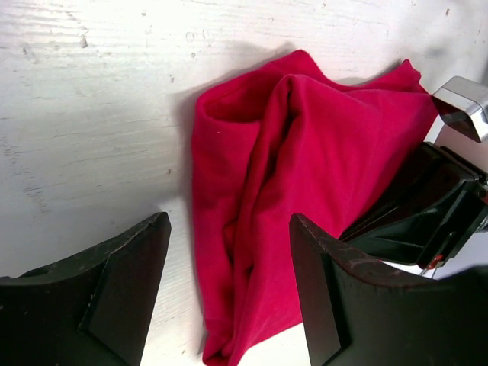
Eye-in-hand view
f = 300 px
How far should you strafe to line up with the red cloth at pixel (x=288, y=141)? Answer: right 3.0 centimeters
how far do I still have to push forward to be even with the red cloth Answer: 2.7 centimeters
